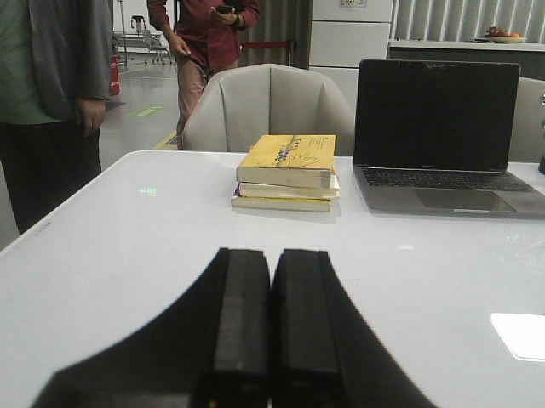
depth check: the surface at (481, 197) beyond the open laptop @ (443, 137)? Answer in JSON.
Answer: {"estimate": false}
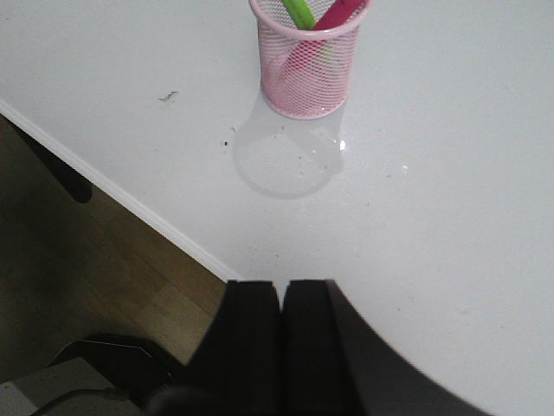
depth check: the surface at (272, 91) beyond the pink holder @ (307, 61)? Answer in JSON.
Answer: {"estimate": true}
